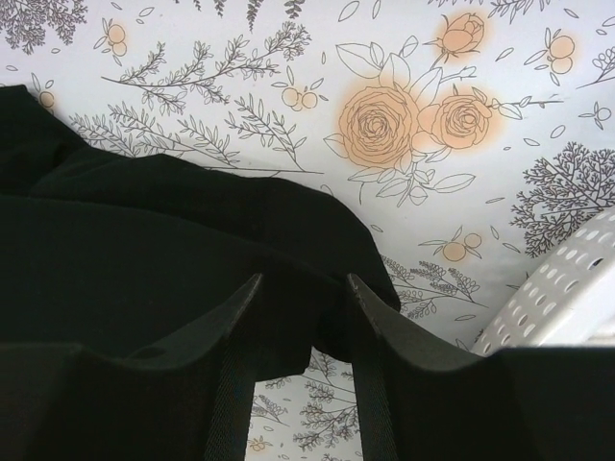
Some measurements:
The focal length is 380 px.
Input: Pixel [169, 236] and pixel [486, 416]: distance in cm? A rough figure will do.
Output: Approx. 19cm.
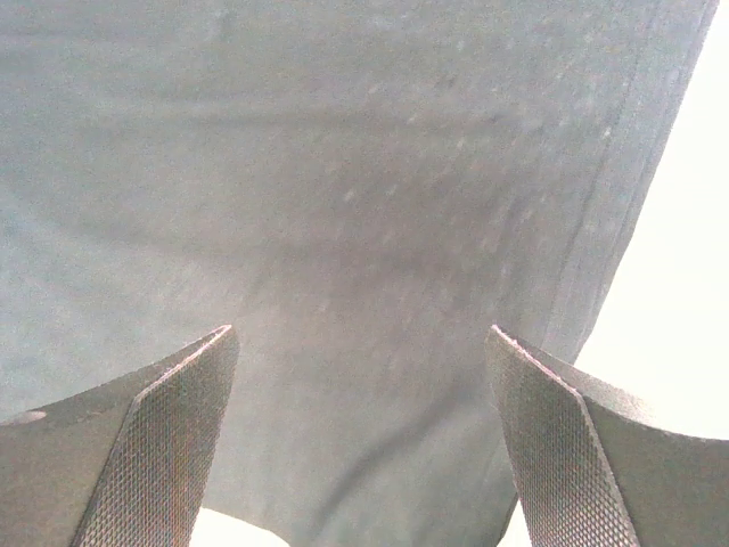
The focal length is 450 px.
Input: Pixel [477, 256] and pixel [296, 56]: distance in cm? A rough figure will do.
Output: Approx. 14cm.
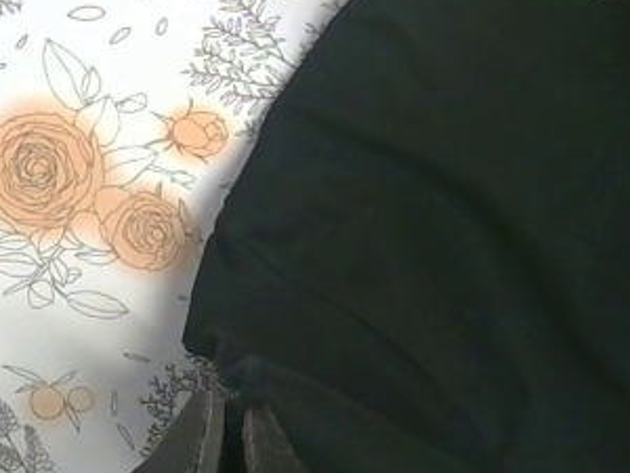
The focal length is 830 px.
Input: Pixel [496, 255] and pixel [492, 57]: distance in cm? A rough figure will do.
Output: Approx. 7cm.
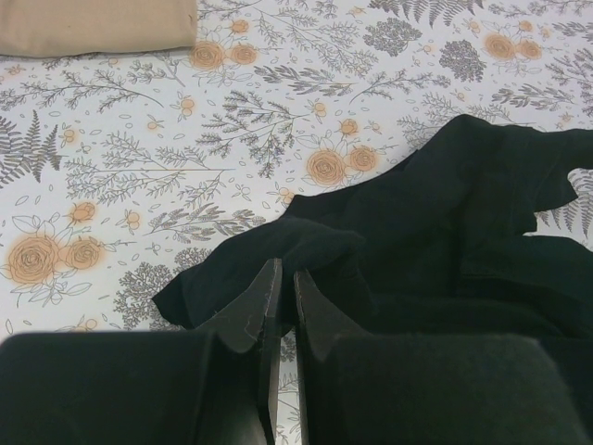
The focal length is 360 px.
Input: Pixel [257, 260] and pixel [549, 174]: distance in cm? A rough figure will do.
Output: Approx. 32cm.
